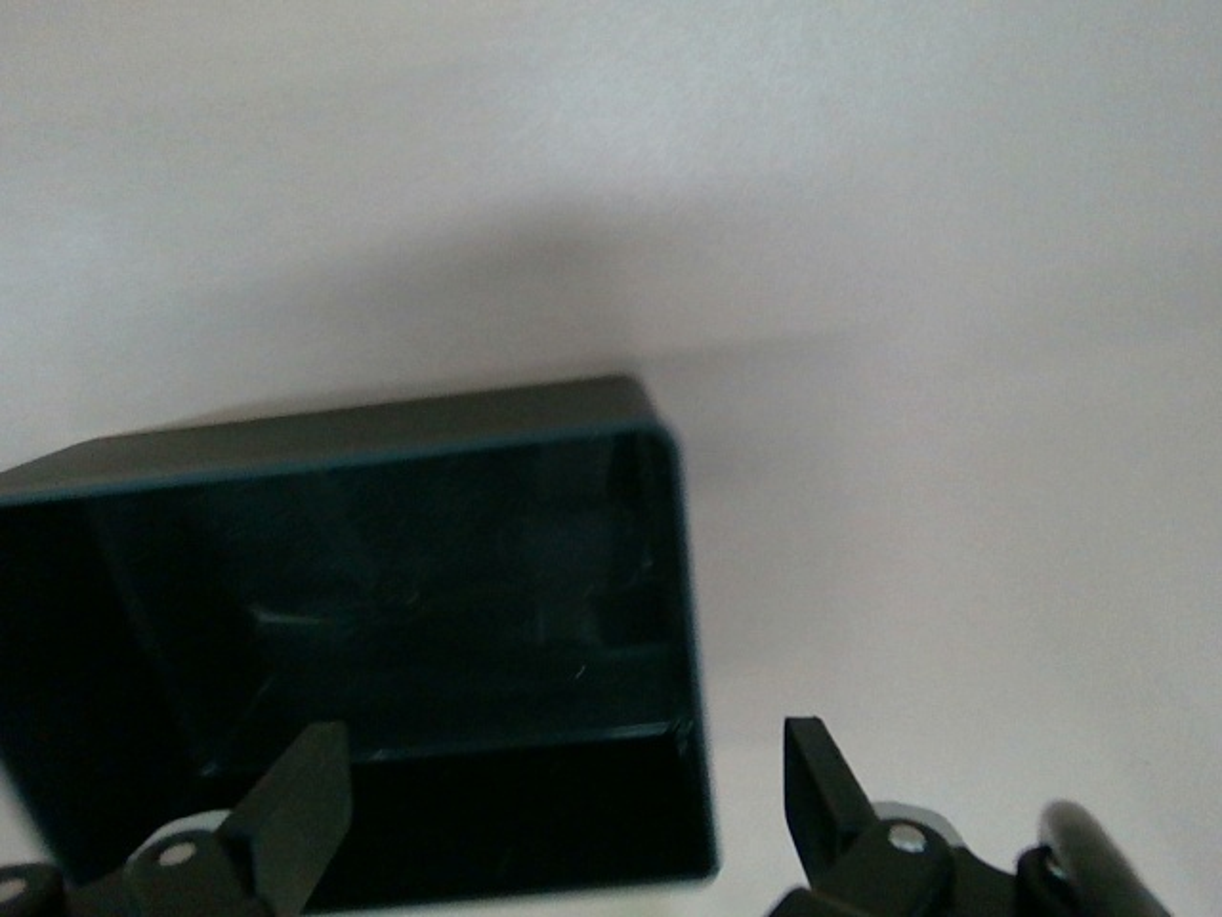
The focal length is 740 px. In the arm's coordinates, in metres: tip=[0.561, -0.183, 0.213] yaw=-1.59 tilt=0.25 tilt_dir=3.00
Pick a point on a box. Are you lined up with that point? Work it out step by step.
Box: at (443, 574)
Where the gripper would land: (603, 418)
Offset right in the image ≈ -0.085 m
Offset up in the image ≈ -0.081 m
Image right, in the arm's axes = (cos(yaw), sin(yaw)) = (cos(-1.59), sin(-1.59)) = (-0.019, -1.000)
Image up, in the arm's axes = (-sin(yaw), cos(yaw)) = (1.000, -0.019)
Move = offset right * image right + offset up * image up = -0.085 * (-0.019, -1.000) + (-0.081) * (1.000, -0.019) = (-0.079, 0.087) m
Target = tip + move = (0.561, -0.183) + (-0.079, 0.087) = (0.482, -0.096) m
Length of the move = sqrt((-0.079)^2 + 0.087^2) = 0.118 m
Lined up (within 0.02 m)? 0.118 >= 0.02, so no
